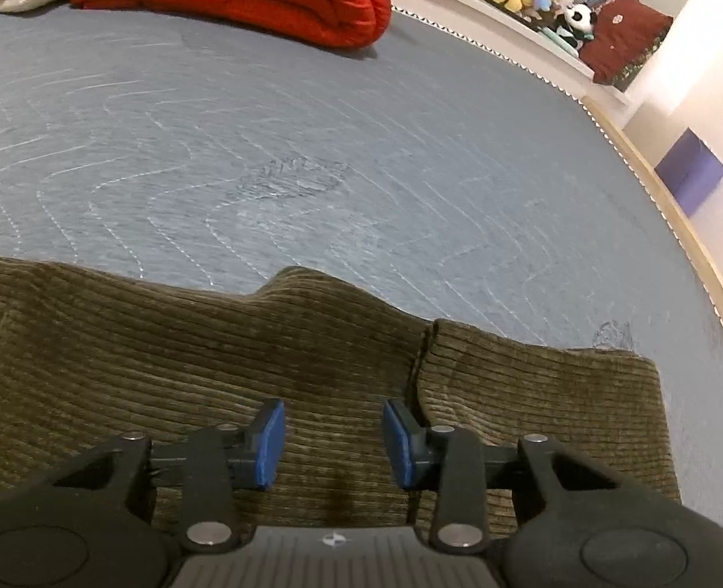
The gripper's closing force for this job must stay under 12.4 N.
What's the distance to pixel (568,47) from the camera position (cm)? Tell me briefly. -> 116 cm.
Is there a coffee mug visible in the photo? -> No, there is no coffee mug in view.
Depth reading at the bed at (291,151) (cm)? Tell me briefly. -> Roughly 42 cm.
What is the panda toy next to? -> The panda toy is next to a dark red cushion-like item.
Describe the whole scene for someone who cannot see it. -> A gripper with blue-tipped fingers is above a ribbed, olive-brown garment spread on a grey quilted surface. A bright red padded item lies at the far edge. Soft toys sit on a ledge in the upper right corner, near a pale wall.
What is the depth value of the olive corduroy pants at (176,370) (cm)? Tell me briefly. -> It's 22 cm away.
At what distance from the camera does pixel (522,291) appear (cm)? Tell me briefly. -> The camera is 43 cm from pixel (522,291).
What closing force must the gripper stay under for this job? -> 12.4 N
